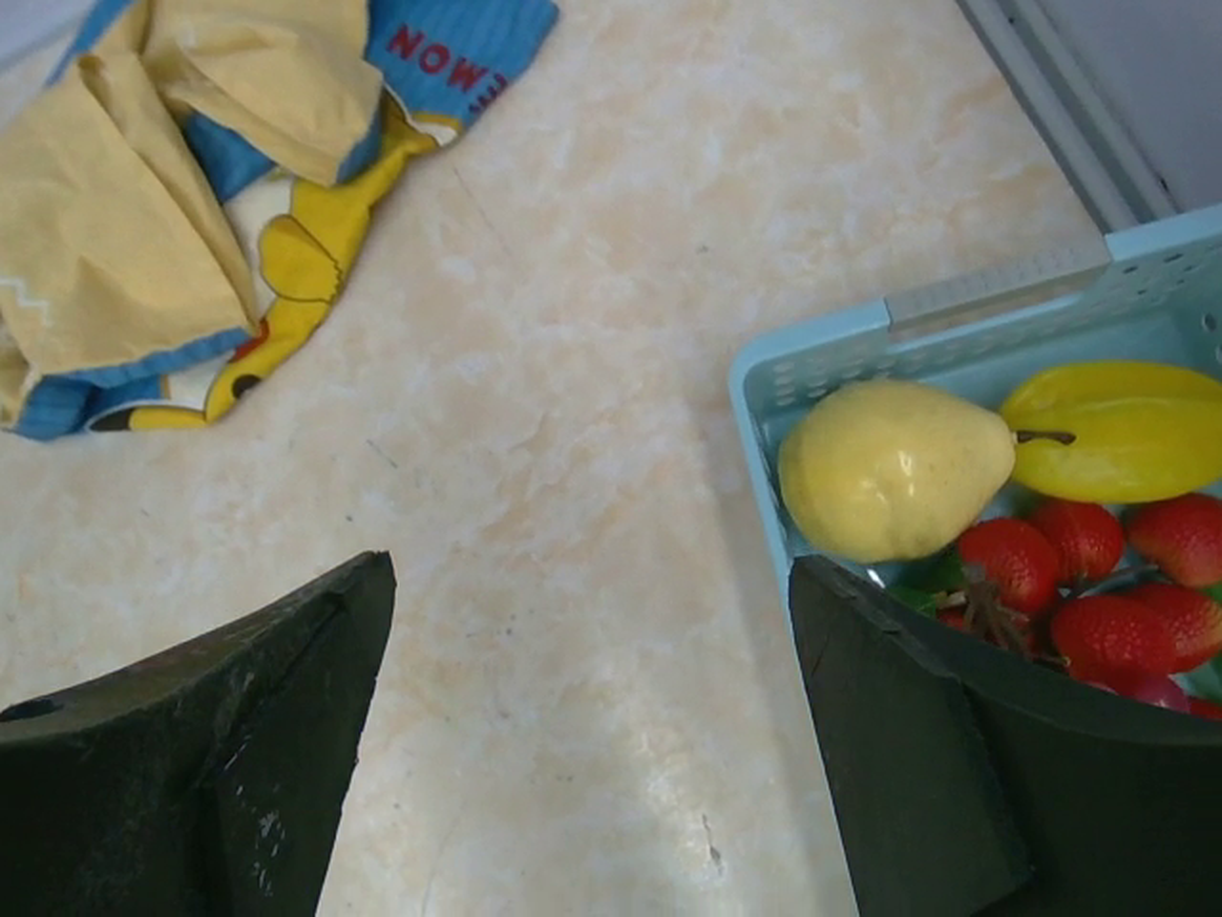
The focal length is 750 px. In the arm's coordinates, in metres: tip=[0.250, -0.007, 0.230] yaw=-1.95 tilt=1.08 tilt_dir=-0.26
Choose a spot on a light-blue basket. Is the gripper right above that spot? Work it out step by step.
Light-blue basket: at (1135, 295)
Where the gripper would land: (699, 595)
Offset right in the image ≈ 0.188 m
Offset up in the image ≈ 0.120 m
Image right, in the arm's axes = (cos(yaw), sin(yaw)) = (cos(-1.95), sin(-1.95)) = (-0.370, -0.929)
Image up, in the arm's axes = (-sin(yaw), cos(yaw)) = (0.929, -0.370)
Move = offset right · image right + offset up · image up = 0.188 · (-0.370, -0.929) + 0.120 · (0.929, -0.370) = (0.042, -0.219) m
Target = tip + move = (0.250, -0.007) + (0.042, -0.219) = (0.292, -0.226) m
Distance to move = √(0.042² + (-0.219)²) = 0.223 m
Lined up (within 0.02 m)? 0.223 ≥ 0.02, so no
